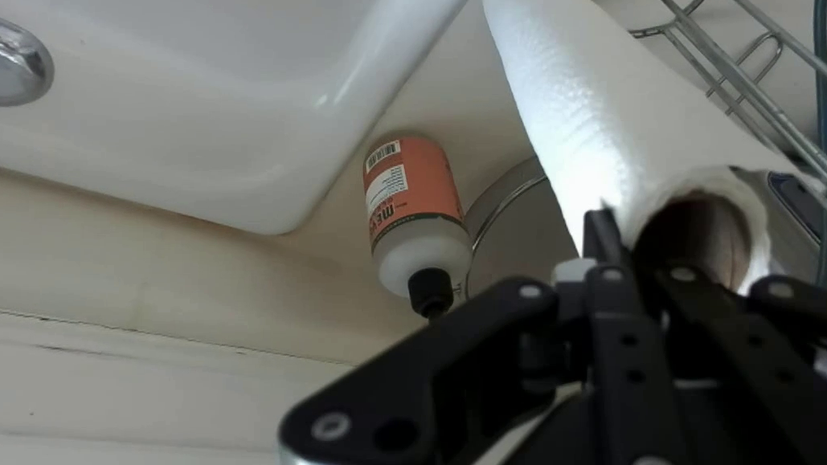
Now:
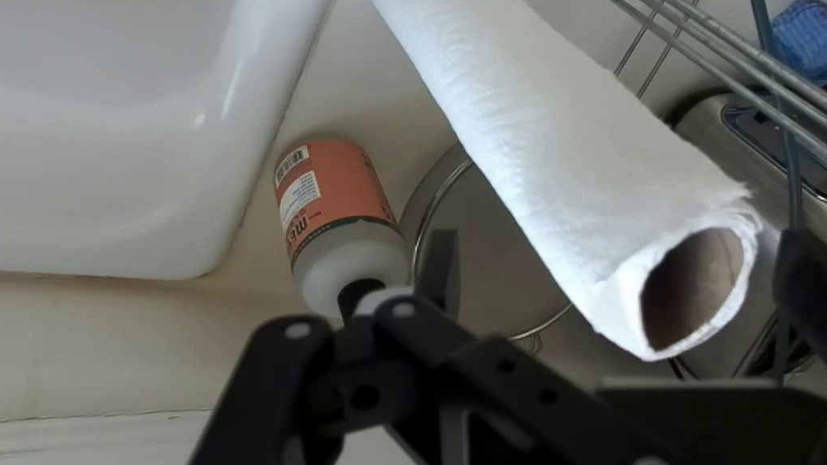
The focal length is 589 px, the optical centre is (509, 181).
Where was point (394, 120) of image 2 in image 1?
[475, 131]
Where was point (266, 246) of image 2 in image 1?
[340, 220]
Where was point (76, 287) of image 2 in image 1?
[180, 224]
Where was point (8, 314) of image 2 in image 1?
[125, 238]
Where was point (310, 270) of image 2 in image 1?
[390, 252]
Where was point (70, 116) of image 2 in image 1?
[214, 82]
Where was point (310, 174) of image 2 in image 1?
[400, 167]
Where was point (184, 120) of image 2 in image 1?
[303, 101]
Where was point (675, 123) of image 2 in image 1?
hidden
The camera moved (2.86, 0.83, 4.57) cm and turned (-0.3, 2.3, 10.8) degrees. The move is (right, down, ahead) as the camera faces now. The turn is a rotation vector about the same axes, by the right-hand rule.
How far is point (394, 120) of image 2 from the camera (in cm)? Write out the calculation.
In image 1: (475, 131)
Lens distortion: small
Without the rotation = (475, 131) rotated by (0.3, -2.3, -10.8) degrees = (442, 137)
Parallax in x = 442 - 394 = 48 px
Pixels from centre = 442 - 509 = -67 px
Depth = (focal length * move right - pixels from centre * move ahead) / parallax = (589 * 2.86 - (-67) * 4.57) / 48 = (1684.54 - (-306.19)) / 48 = 1990.73 / 48 = 41.5 cm
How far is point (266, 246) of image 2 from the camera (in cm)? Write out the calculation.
In image 1: (340, 220)
Lens distortion: small
Without the rotation = (340, 220) rotated by (0.3, -2.3, -10.8) degrees = (325, 251)
Parallax in x = 325 - 266 = 59 px
Pixels from centre = 325 - 509 = -184 px
Depth = (focal length * move right - pixels from centre * move ahead) / parallax = (589 * 2.86 - (-184) * 4.57) / 59 = (1684.54 - (-840.88)) / 59 = 2525.42 / 59 = 42.8 cm
